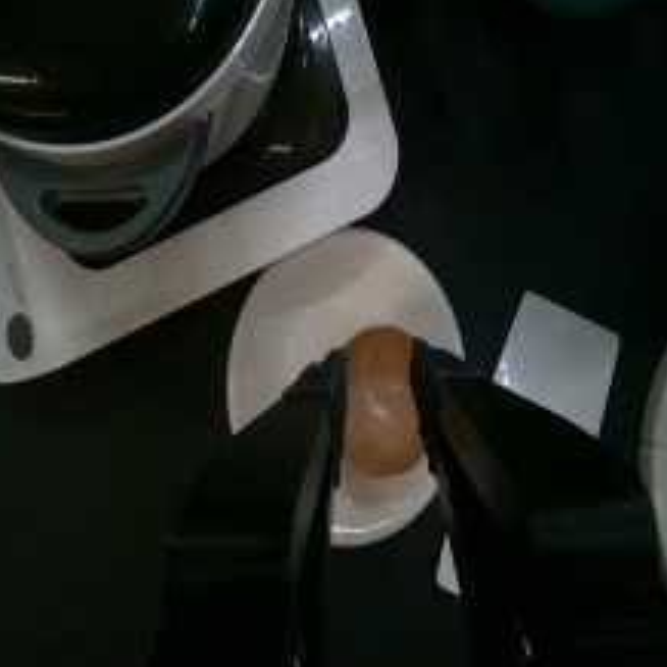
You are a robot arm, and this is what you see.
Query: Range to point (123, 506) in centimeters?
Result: 26.7
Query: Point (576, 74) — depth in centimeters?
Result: 27.9
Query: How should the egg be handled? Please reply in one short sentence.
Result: Apply gentle, even pressure and set it down slowly so that the shell does not crack.
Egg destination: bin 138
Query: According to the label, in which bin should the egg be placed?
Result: Bin 138
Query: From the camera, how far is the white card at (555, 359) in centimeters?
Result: 27.0
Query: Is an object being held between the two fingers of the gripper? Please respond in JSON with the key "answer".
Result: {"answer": "yes"}
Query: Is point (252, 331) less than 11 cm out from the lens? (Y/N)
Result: N
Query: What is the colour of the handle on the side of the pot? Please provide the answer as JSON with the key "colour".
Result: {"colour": "grey"}
